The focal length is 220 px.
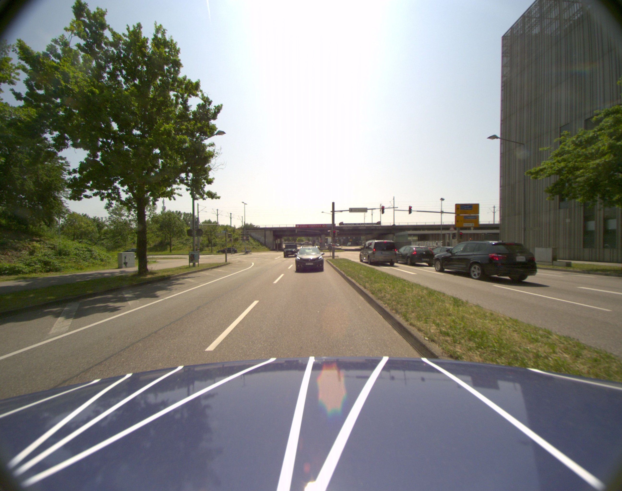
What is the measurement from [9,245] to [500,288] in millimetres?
26191

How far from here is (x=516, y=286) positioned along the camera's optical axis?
832 cm

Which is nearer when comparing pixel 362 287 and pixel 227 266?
pixel 362 287

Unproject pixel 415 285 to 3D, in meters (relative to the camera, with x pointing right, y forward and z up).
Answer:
(3.99, 8.42, -1.44)

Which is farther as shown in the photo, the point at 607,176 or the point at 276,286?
the point at 607,176

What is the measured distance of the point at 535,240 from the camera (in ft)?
76.0

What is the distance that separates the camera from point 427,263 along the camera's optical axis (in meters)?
15.0

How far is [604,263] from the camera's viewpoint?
1754 centimetres

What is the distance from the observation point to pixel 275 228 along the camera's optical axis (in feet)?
219

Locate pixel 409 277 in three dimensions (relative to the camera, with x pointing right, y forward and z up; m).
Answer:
(4.62, 10.40, -1.39)

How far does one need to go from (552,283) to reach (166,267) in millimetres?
23601

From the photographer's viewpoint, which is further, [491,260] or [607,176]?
[607,176]

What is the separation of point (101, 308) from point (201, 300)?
9.08 feet

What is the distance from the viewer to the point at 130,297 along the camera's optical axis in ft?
25.9

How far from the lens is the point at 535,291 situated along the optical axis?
7.43 metres

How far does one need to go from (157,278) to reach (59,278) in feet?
15.7

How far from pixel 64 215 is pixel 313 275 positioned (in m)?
22.8

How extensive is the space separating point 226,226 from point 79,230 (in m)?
34.8

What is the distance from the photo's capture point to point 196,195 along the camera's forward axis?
14.1 m

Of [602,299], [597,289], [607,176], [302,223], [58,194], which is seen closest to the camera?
[602,299]

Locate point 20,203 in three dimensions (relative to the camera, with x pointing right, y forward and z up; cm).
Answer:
(-1997, 1499, 302)

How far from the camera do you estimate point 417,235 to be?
60.6 metres

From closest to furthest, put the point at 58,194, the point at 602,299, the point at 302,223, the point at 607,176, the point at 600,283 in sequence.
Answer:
the point at 602,299 < the point at 600,283 < the point at 607,176 < the point at 58,194 < the point at 302,223
